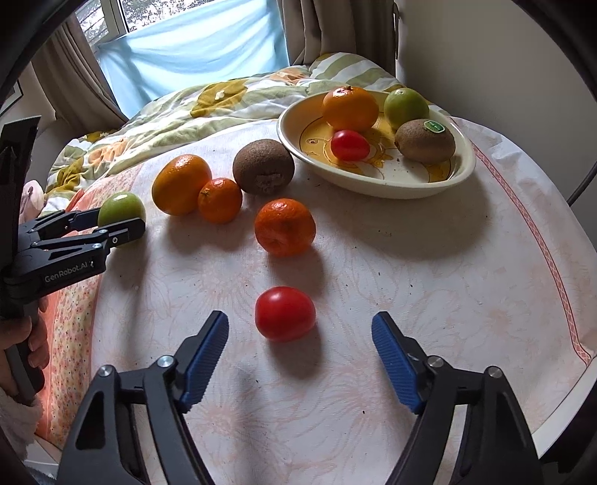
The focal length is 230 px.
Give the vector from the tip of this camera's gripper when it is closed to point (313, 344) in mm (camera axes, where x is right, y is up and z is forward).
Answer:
(8, -16, -2)

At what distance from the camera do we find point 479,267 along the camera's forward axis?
0.136 meters

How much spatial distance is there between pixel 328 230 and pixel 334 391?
0.110 meters

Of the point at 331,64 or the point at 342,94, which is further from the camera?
the point at 331,64

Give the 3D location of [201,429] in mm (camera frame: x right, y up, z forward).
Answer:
(-61, -109, 102)

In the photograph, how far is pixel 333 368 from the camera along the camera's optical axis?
0.389ft

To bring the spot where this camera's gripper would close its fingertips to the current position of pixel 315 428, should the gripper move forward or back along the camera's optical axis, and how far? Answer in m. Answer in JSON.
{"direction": "back", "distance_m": 0.028}

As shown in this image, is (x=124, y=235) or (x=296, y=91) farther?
(x=296, y=91)

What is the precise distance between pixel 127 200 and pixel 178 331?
0.428 feet

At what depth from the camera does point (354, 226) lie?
0.166 m

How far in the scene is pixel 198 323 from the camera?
0.140m

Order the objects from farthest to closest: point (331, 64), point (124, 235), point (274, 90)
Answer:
point (331, 64) → point (274, 90) → point (124, 235)

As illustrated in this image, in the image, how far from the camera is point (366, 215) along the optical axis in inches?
6.69

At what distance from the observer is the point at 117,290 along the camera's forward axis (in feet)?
0.525

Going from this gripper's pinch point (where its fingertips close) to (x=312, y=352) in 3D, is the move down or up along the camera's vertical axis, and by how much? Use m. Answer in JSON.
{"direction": "down", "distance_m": 0.020}

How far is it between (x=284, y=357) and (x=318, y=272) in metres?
0.059

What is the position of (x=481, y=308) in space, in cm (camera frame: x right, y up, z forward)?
(13.0, -3.8, 12.1)

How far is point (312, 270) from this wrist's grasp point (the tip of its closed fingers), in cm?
3.6

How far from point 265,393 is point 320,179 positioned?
17.3 centimetres

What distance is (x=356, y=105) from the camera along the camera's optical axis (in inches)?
7.23

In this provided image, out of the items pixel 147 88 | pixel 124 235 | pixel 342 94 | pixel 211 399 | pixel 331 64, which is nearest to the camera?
pixel 211 399

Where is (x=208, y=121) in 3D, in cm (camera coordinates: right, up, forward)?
(-30.4, 45.4, 63.2)

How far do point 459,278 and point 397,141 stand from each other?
0.133 meters

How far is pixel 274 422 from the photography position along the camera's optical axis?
0.104 m

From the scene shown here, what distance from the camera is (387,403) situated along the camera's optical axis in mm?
103

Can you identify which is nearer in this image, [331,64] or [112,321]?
[112,321]

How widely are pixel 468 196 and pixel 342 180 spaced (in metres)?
0.133
